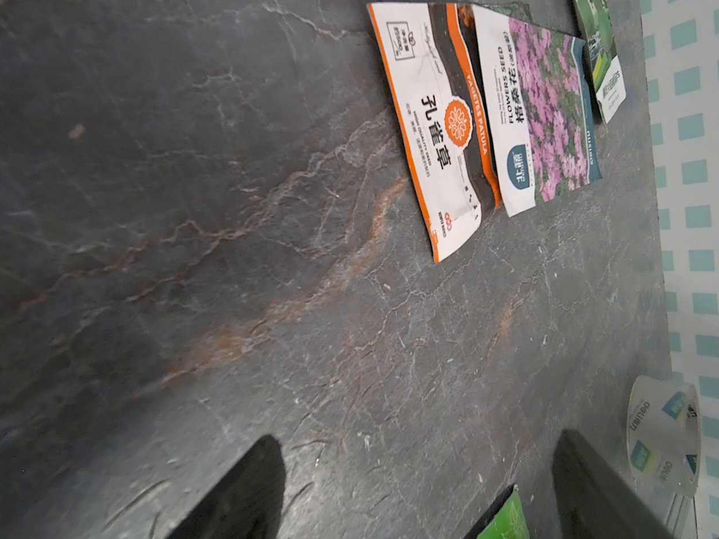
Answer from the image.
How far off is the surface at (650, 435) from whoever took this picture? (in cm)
35.1 centimeters.

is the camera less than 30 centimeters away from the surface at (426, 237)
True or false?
True.

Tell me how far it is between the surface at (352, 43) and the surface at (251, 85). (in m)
0.052 meters.

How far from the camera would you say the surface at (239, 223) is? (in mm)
130 millimeters.

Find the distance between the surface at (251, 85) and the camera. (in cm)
13.2 centimeters.

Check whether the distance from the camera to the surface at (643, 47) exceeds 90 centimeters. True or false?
False.

